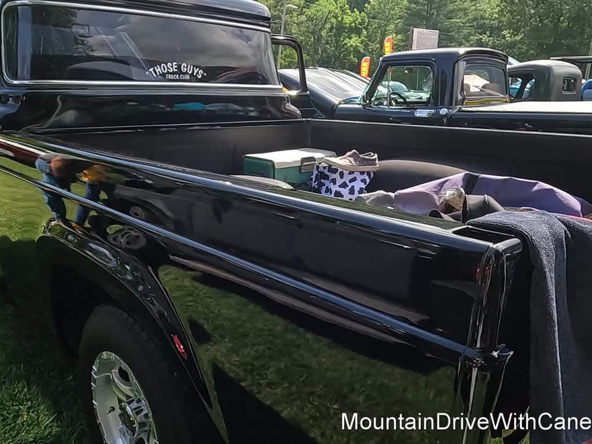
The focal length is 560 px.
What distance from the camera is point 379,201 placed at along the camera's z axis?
2.40 meters

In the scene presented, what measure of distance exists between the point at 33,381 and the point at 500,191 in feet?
7.69

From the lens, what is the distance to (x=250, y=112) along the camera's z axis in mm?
3545

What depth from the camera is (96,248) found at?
176cm

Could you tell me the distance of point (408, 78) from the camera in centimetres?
659

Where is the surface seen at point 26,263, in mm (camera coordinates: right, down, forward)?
(-1100, 170, 2230)

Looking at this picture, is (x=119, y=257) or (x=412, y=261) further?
(x=119, y=257)

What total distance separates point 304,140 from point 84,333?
88.4 inches

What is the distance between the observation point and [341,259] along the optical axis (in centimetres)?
117

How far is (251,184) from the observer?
150 cm

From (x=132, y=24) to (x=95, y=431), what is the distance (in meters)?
2.13

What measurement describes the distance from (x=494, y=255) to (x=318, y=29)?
51212 millimetres

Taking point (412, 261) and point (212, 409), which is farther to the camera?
point (212, 409)

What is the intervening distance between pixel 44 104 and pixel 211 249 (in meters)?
1.64

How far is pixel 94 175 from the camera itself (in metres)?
1.77

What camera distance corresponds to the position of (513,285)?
1012mm

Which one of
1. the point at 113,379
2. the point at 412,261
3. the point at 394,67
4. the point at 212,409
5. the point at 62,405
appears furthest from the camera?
the point at 394,67

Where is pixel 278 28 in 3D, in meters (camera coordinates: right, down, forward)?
(-1.39, -15.14, 43.64)

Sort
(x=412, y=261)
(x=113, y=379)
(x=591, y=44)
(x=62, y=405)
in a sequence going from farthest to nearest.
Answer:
1. (x=591, y=44)
2. (x=62, y=405)
3. (x=113, y=379)
4. (x=412, y=261)

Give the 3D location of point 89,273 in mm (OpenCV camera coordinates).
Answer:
(-685, 171, 1820)

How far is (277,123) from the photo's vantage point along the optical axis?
3.69 meters

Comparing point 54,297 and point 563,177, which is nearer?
point 54,297

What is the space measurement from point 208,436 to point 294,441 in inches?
15.1
